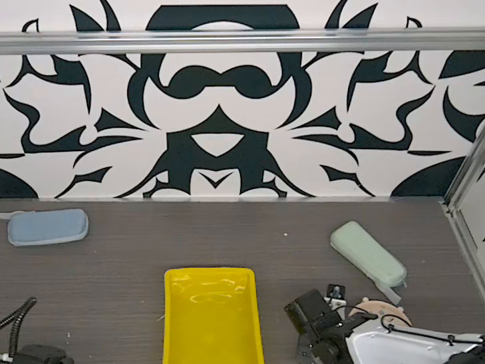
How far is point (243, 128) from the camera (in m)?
1.13
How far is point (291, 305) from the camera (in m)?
0.80
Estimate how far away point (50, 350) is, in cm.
66.2
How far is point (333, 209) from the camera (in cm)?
125.4
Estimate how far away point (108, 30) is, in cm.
95.7
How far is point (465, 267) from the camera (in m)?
1.14
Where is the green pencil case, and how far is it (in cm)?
(380, 266), 108.5 cm
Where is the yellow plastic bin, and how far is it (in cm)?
(212, 341), 100.4 cm
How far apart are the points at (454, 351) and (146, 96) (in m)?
0.78
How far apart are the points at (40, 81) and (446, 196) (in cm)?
100.3
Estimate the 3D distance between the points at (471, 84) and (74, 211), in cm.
90.0
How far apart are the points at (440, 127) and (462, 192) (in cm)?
19.9
